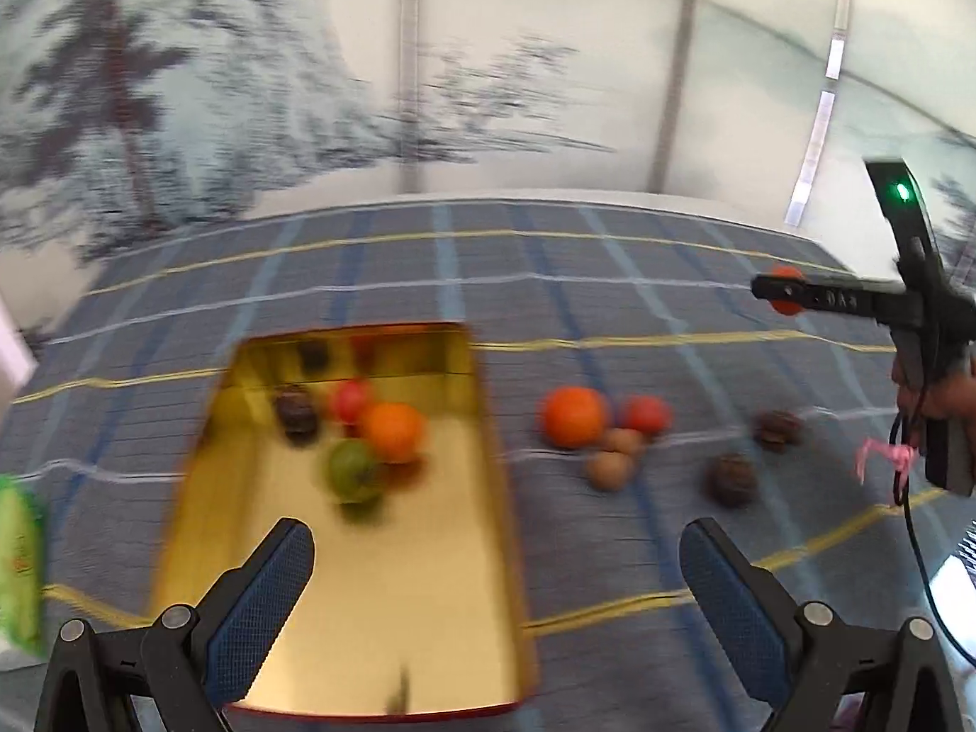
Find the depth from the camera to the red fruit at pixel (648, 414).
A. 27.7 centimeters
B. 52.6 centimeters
A

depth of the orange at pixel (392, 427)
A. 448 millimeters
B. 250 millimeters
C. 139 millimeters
B

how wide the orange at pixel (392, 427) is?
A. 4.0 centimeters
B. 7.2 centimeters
A

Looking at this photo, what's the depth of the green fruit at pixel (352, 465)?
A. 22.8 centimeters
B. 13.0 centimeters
A

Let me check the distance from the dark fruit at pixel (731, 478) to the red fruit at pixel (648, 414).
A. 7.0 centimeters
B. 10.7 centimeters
A

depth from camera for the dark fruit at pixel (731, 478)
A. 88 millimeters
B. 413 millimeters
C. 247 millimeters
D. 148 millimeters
C

